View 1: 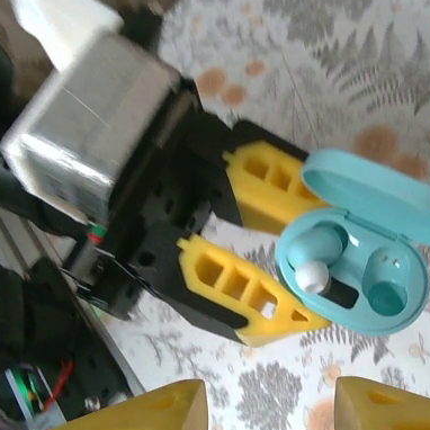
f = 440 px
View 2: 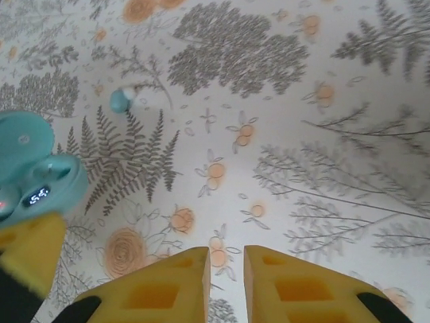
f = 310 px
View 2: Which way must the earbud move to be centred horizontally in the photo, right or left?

right

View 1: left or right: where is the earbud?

right

